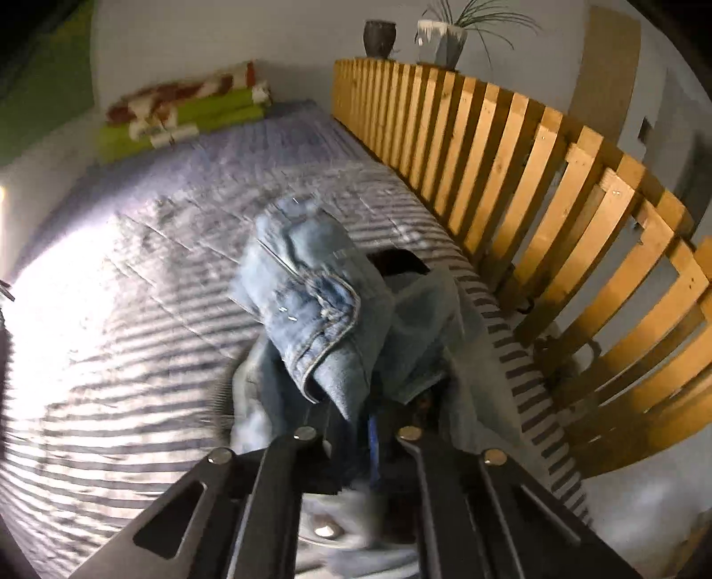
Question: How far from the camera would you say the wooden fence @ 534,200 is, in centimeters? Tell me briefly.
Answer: The distance from the camera to the wooden fence @ 534,200 is 25.0 centimeters.

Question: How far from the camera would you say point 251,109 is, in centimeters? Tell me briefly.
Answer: The distance from the camera to point 251,109 is 84.6 centimeters.

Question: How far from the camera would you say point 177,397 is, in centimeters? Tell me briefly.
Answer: The distance from the camera to point 177,397 is 23.4 centimeters.

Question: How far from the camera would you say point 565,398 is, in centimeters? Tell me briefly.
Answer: The distance from the camera to point 565,398 is 23.9 centimeters.

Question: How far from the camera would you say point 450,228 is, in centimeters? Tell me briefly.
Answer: The distance from the camera to point 450,228 is 42.8 centimeters.

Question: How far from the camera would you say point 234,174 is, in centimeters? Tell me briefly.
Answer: The distance from the camera to point 234,174 is 54.7 centimeters.

